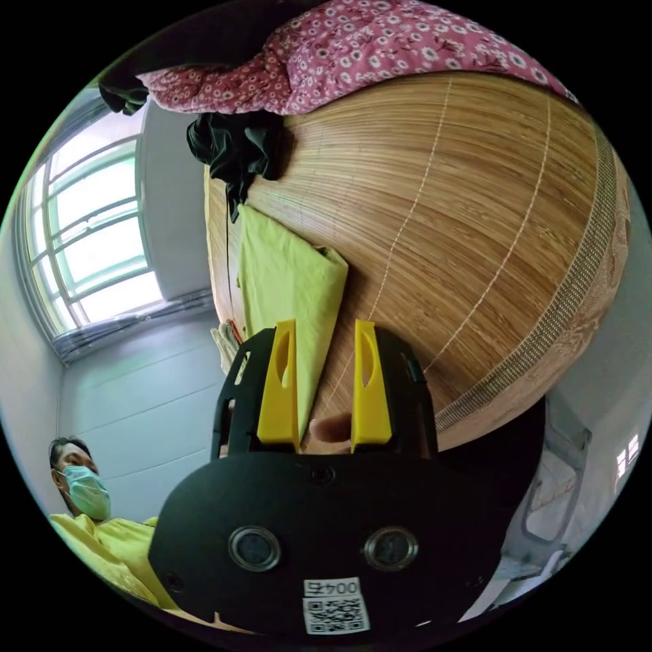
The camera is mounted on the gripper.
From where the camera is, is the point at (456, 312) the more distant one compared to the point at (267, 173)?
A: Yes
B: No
B
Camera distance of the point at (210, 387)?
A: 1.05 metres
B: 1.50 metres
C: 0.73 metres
B
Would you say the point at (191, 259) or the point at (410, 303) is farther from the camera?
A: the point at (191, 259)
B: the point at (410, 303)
A
